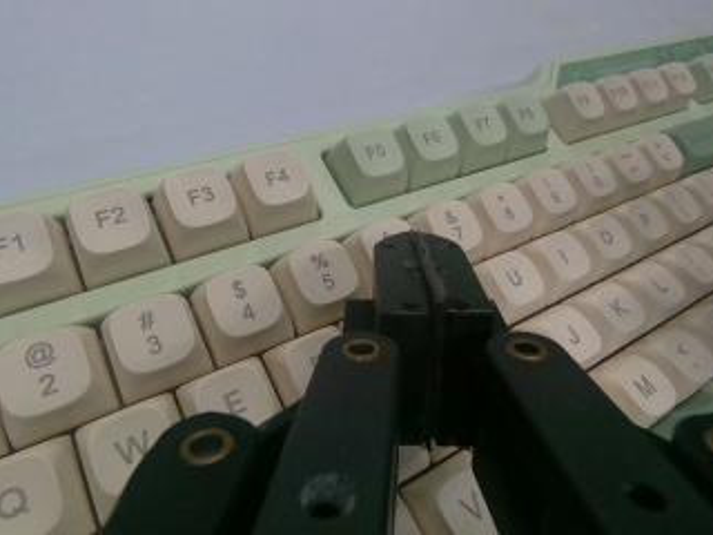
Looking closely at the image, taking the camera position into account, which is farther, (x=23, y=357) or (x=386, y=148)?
(x=386, y=148)

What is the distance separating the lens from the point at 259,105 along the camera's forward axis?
0.611 feet

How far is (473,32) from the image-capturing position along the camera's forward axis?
249 millimetres

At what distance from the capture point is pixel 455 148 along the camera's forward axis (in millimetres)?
137

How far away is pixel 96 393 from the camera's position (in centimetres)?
8.9

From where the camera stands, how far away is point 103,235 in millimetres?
100

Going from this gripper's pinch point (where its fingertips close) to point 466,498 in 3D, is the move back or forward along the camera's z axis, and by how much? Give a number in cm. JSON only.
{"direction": "back", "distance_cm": 1.7}

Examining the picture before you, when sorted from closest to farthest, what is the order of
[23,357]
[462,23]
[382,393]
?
[382,393]
[23,357]
[462,23]

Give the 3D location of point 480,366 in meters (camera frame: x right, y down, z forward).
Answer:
(0.019, 0.015, 0.073)

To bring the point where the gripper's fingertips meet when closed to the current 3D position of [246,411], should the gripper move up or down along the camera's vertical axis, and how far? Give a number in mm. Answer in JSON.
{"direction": "down", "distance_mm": 26}

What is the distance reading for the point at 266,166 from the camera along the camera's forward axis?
11.7 cm

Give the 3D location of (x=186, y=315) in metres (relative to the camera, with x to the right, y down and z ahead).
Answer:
(-0.034, 0.010, 0.097)

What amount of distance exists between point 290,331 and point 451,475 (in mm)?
44

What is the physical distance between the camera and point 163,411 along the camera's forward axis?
3.55 inches

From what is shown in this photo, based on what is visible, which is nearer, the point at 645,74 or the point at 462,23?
the point at 645,74

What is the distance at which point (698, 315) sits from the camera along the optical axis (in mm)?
134

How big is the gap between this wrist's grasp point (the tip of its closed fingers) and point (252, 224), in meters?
0.039

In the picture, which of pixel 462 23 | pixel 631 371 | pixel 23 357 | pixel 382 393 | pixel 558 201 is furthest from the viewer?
pixel 462 23

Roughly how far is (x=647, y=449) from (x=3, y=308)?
0.361ft

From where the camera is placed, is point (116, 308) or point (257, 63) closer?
point (116, 308)

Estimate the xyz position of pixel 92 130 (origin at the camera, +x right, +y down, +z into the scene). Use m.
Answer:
(-0.089, -0.046, 0.163)

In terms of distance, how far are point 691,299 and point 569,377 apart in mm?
104

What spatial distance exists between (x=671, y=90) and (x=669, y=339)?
111 millimetres

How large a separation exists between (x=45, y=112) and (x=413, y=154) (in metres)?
0.126

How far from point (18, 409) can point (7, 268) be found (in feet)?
0.090

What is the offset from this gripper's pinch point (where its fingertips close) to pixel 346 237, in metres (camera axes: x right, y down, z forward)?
(-0.014, -0.009, 0.006)

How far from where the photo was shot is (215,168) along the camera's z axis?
0.112 meters
